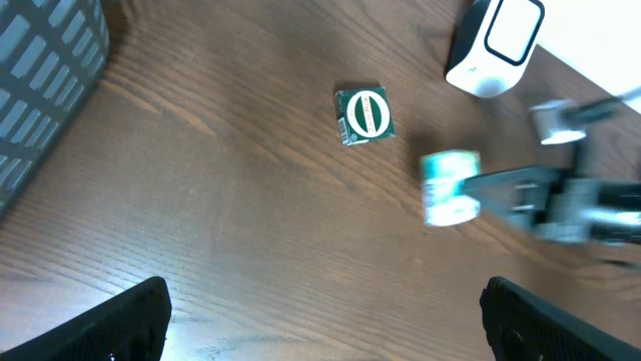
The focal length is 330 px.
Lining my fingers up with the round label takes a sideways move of 54 millimetres right.
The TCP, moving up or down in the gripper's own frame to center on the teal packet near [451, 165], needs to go 56 millimetres down.
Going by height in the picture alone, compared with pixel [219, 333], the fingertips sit higher.
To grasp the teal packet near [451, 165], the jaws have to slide right.
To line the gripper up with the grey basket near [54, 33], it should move 166 millimetres left and 67 millimetres up.
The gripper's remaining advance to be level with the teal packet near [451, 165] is 225 millimetres.
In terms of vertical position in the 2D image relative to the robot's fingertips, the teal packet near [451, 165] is further up.
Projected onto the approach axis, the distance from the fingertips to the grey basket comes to 148 millimetres.
